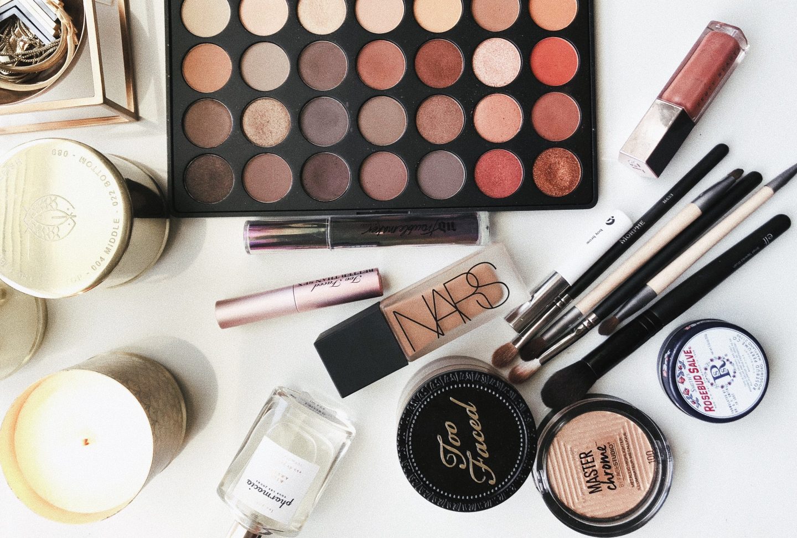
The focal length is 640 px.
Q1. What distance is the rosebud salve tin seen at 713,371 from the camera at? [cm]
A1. 32.9 centimeters

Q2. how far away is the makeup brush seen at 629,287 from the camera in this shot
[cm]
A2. 32.8 centimeters

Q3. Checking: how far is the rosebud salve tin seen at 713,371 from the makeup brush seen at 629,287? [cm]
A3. 6.2 centimeters

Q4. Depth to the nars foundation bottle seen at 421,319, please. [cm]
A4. 32.4 centimeters

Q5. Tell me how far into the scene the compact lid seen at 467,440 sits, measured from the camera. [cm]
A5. 31.4 centimeters

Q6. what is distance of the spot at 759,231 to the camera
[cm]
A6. 33.4 centimeters

